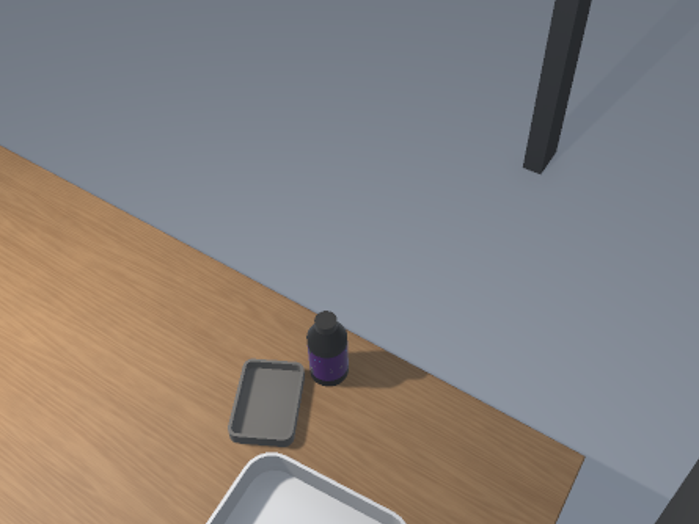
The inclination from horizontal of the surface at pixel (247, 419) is 0 degrees.
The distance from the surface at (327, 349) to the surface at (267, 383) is 12.3 cm.
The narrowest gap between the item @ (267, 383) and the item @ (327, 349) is 0.8 cm.
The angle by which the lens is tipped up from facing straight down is 41 degrees.
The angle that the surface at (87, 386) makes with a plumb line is 90 degrees.
